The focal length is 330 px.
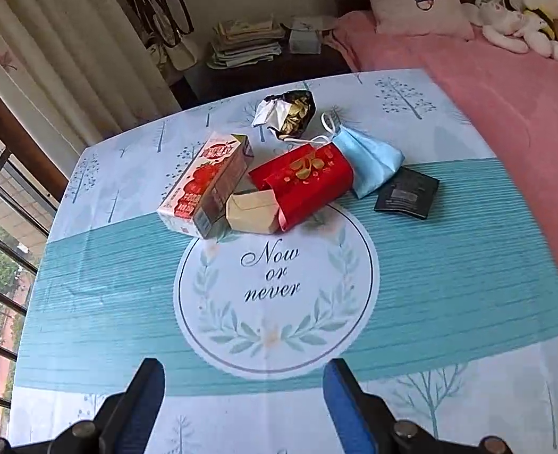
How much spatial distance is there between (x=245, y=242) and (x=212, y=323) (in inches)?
3.63

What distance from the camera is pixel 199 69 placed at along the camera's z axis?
109.9cm

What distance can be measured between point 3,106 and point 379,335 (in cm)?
86.4

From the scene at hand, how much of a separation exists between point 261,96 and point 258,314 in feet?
1.243

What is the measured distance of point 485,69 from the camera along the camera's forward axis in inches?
28.62

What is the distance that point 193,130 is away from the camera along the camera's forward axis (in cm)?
49.6

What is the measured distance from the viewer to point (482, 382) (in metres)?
0.210

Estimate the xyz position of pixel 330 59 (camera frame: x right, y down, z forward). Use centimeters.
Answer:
(17.8, -55.1, 95.7)

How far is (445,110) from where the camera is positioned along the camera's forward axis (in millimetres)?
420

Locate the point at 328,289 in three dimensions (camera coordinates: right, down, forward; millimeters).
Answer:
(45, 56, 290)

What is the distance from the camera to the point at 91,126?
630mm

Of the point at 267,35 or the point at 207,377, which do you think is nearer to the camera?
the point at 207,377

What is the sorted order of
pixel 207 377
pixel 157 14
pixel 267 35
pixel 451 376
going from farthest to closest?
pixel 267 35 → pixel 157 14 → pixel 207 377 → pixel 451 376

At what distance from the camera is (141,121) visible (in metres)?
0.813

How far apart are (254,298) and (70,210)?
0.365 meters

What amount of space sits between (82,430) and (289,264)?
260 millimetres

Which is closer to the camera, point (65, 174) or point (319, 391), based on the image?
point (319, 391)

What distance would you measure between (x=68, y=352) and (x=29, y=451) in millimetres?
314

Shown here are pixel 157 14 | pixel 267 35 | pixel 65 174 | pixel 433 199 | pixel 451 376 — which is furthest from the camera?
pixel 267 35

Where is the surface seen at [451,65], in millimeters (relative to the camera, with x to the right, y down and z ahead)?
(490, -468, 742)

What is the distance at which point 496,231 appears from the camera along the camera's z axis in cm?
29.0

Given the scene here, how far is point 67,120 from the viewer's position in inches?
23.22

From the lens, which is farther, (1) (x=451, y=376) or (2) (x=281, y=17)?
(2) (x=281, y=17)
